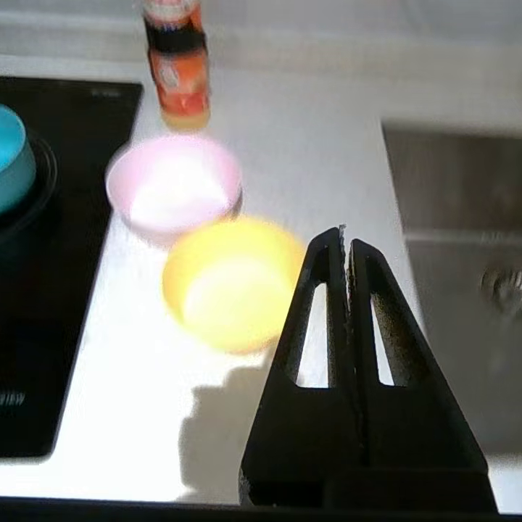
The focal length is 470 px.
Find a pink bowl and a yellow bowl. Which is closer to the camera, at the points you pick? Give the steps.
Pink bowl: at (173, 172), depth ≈ 49.1 cm
Yellow bowl: at (231, 270), depth ≈ 42.4 cm
Comparison: 42.4 < 49.1
Closer to the camera: yellow bowl
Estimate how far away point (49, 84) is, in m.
0.55
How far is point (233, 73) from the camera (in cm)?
60.6
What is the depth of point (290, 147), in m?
0.54
